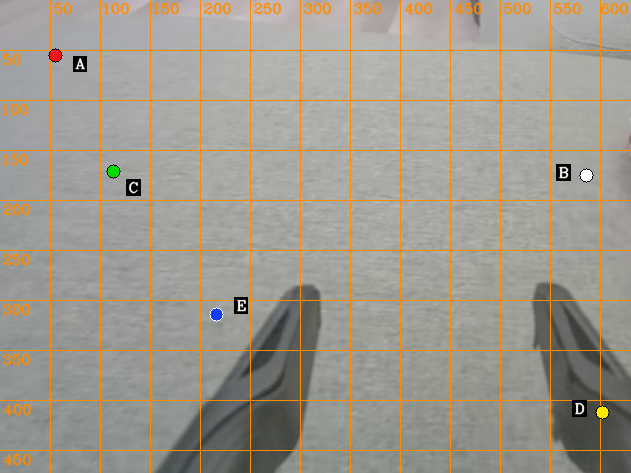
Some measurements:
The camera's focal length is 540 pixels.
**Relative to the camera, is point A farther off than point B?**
Yes

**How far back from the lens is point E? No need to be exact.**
Approximately 7 inches

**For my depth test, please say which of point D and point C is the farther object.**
Point C

